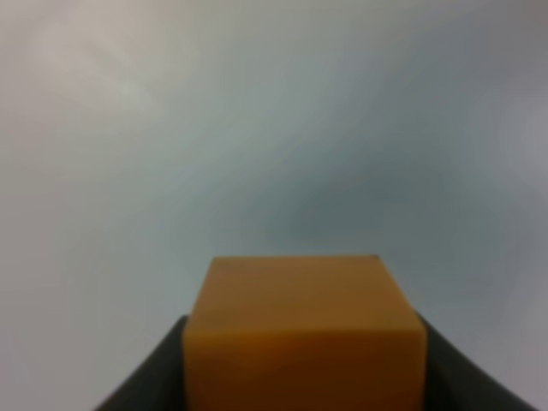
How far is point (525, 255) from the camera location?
249 mm

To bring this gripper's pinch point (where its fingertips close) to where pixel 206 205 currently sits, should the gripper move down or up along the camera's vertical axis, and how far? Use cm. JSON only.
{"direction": "up", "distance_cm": 3.0}

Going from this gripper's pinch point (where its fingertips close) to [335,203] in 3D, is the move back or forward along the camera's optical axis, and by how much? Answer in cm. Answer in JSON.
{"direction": "forward", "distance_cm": 11.4}

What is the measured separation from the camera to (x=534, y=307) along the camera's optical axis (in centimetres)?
25.9

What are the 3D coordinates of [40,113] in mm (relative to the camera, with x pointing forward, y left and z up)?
(214, 95, 38)

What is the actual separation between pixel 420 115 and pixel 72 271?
0.169 m

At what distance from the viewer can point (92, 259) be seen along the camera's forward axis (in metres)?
0.236

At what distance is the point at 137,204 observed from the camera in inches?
9.00

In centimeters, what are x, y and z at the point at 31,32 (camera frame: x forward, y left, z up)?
(20.3, 9.4, 6.7)

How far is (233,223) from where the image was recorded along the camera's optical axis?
234mm

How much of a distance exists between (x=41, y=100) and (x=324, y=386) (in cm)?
17.1

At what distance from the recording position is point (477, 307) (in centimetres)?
25.7

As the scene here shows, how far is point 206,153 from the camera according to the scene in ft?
0.732

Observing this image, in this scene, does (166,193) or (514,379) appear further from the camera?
(166,193)

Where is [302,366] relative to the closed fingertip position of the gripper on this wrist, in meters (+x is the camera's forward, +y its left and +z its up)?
(-0.022, -0.003, 0.000)

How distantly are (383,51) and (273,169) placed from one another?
66 millimetres

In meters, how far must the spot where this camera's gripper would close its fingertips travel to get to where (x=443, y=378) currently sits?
0.034

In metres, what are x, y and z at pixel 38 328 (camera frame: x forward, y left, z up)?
(0.245, 0.110, -0.057)

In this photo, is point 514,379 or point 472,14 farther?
point 472,14

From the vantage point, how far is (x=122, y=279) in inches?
9.45

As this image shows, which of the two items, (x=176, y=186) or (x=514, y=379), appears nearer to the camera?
(x=514, y=379)

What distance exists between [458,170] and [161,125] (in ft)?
0.429

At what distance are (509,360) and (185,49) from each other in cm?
16.6

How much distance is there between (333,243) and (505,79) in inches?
3.98

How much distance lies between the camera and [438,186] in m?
0.235
